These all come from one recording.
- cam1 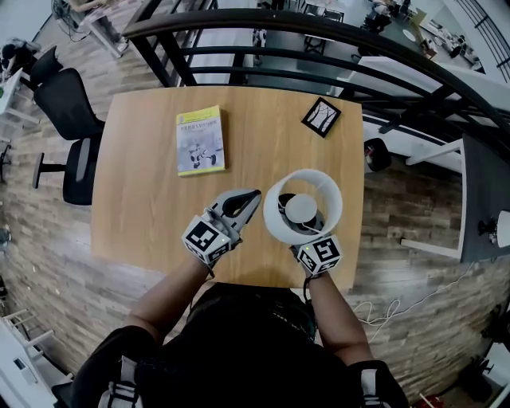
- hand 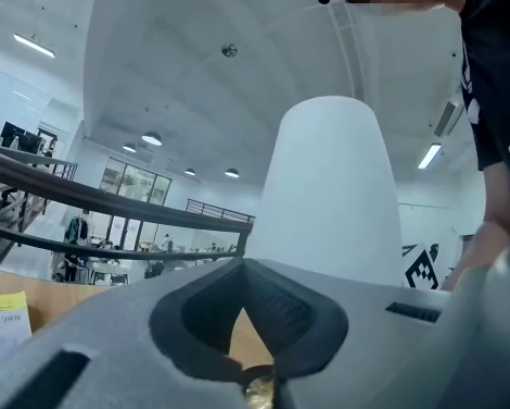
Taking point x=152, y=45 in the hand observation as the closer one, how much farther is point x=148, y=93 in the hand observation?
1.44 m.
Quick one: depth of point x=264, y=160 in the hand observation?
6.51 m.
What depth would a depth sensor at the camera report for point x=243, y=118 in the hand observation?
4.22 m.
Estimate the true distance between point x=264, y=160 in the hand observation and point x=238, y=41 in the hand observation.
4.73 m.
